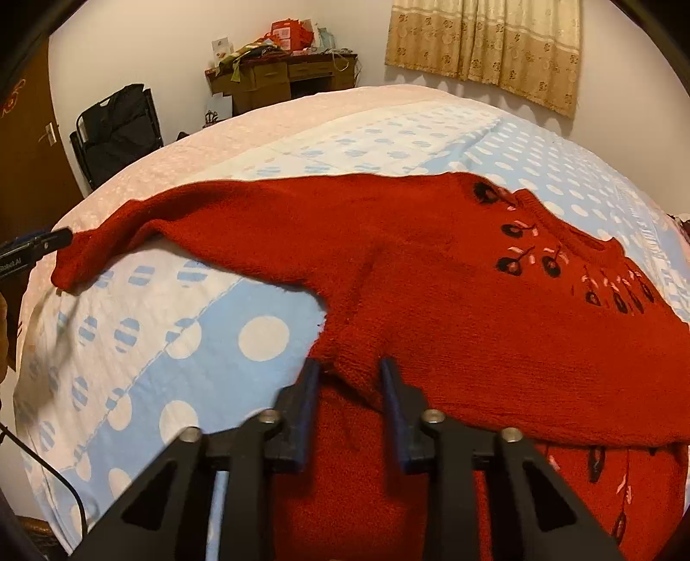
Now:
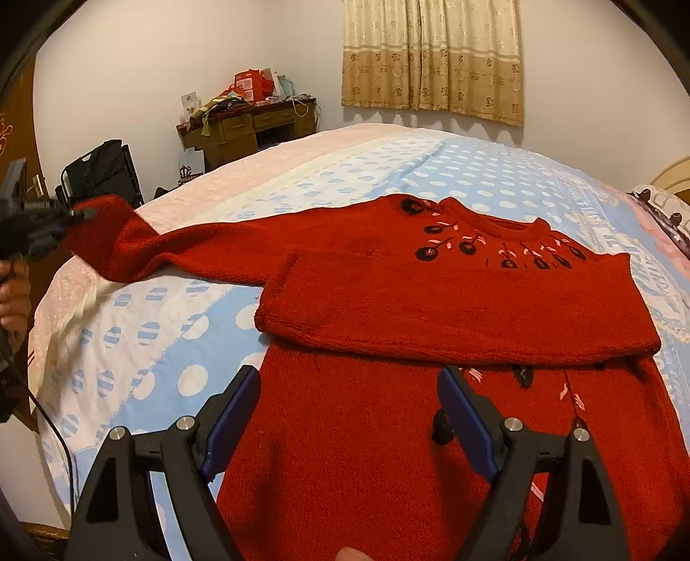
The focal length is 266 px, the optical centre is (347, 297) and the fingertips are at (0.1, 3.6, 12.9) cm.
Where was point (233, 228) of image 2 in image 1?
[249, 190]
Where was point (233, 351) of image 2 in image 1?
[232, 394]
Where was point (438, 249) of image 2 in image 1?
[521, 263]
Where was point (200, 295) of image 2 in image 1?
[195, 287]
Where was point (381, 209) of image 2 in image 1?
[448, 189]
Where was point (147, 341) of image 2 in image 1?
[125, 348]
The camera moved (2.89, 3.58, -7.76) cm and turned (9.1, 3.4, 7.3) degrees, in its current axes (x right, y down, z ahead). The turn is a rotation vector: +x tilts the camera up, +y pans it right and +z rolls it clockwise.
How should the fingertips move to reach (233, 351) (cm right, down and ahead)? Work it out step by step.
Match in image 1: (232, 394)
Lens distortion: large, but it has little effect on this depth
Without the rotation = (232, 394) rotated by (-9.1, -3.4, -7.3) degrees = (220, 466)
Parallax in y = 466 − 351 = 115 px
Pixels from centre = 466 − 297 = 169 px
Depth = (focal length × move down − pixels from centre × move ahead) / parallax = (266 × 3.58 − 169 × (-7.76)) / 115 = (952.28 − (-1311.44)) / 115 = 2263.72 / 115 = 19.7 cm
Right of the camera ≈ -9.2 cm
Down from the camera ≈ 4.4 cm
From the fingertips = (right, down, depth) − fingertips = (-9.2, 4.4, 19.7) − (0.1, 3.6, 12.9) = (-9.3, 0.8, 6.8) cm
Between the fingers? no
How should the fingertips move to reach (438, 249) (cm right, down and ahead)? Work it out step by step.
Match in image 1: (521, 263)
Lens distortion: too large to triangulate
Depth ≈ 26.7 cm
Right of the camera ≈ 9.7 cm
Down from the camera ≈ -5.1 cm
From the fingertips = (right, down, depth) − fingertips = (9.7, -5.1, 26.7) − (0.1, 3.6, 12.9) = (9.6, -8.7, 13.8) cm
Between the fingers? no
